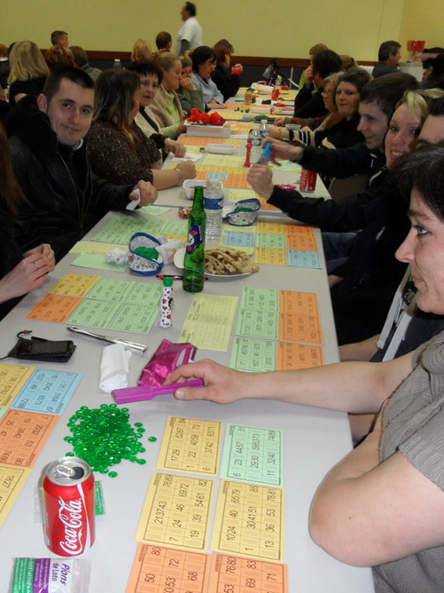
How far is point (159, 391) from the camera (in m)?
1.061
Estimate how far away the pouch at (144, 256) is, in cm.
167.8
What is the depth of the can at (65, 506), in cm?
77.2
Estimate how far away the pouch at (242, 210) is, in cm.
208.7
